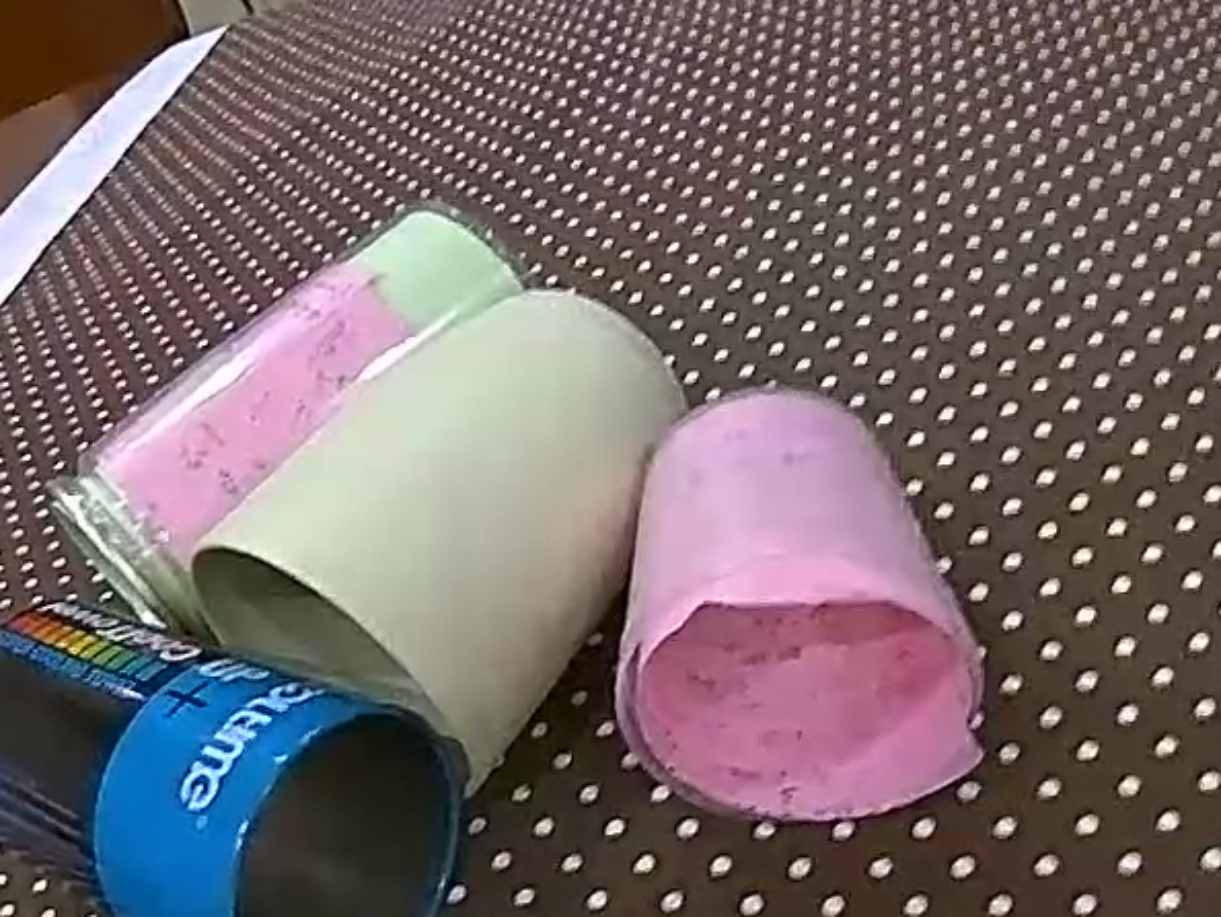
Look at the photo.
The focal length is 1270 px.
When pixel columns are numbered from the left, which object has the smaller column index, the blue-black cup seen at (270, 821) or the pink cup seen at (796, 654)?
the blue-black cup
Which piece, left or right, would the pink cup seen at (796, 654) land in if the picture were sliced top to bottom at a point between the pink cup seen at (796, 654) and the blue-black cup seen at (270, 821)?
right
